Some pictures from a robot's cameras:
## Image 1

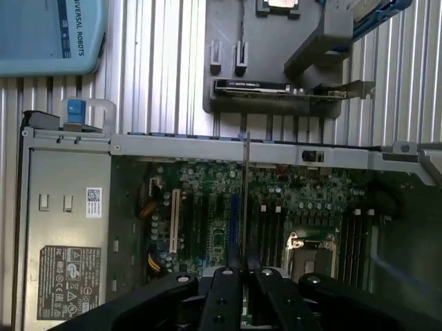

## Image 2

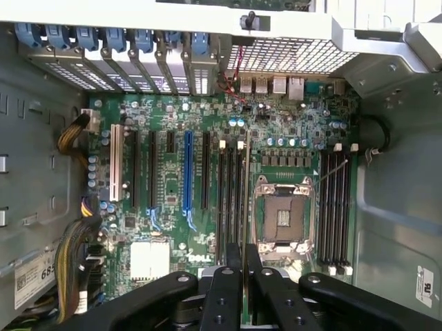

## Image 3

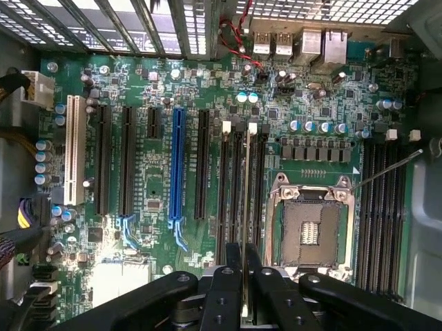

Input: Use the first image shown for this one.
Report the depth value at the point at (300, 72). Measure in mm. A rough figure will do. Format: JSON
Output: {"answer_mm": 389}
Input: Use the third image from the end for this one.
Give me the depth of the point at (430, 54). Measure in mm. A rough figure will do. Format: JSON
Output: {"answer_mm": 424}
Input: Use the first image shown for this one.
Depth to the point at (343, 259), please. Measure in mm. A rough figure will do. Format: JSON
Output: {"answer_mm": 397}
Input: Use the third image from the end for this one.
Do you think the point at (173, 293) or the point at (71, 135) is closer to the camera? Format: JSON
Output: {"answer": "point at (173, 293)"}
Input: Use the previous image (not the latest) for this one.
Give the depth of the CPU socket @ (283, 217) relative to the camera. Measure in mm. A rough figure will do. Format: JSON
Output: {"answer_mm": 328}
